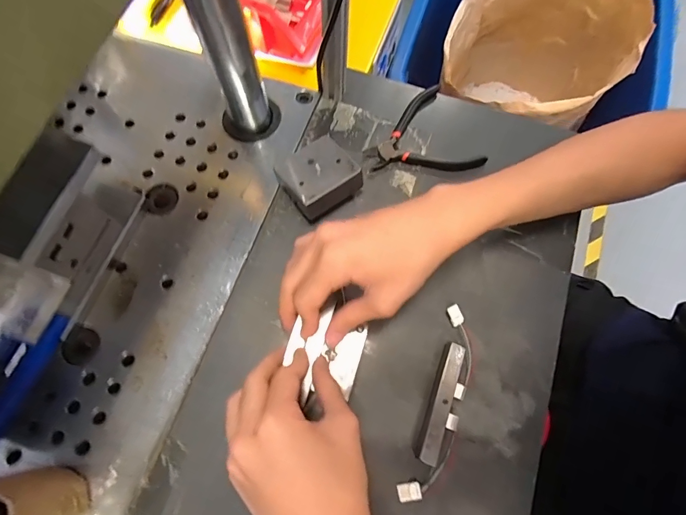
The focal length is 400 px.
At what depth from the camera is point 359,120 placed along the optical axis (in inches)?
17.21

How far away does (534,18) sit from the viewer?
2.795ft

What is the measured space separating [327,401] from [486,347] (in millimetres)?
164

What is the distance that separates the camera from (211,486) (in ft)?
1.048

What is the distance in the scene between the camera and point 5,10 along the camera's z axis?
464 millimetres

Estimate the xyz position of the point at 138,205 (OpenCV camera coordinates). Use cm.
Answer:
(-20.2, -5.2, 39.4)

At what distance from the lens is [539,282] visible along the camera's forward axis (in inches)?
14.99

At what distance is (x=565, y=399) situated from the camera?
1.678 feet

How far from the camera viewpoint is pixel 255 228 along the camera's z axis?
396mm

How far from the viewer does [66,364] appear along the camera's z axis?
13.84 inches

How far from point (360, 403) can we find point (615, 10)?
33.77 inches

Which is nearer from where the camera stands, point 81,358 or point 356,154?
point 81,358

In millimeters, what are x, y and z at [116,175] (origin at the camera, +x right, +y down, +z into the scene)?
(-235, -85, 414)

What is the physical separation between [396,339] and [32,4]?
0.564 meters

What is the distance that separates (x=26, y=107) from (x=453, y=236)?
58.3 centimetres

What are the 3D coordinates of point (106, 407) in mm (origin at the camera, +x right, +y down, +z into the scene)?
(-202, 128, 340)

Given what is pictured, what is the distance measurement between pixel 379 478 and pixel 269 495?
12.1 cm

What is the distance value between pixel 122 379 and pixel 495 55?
40.08 inches

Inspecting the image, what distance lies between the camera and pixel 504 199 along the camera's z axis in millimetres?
310

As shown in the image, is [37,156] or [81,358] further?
[81,358]

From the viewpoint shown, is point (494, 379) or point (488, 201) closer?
point (488, 201)
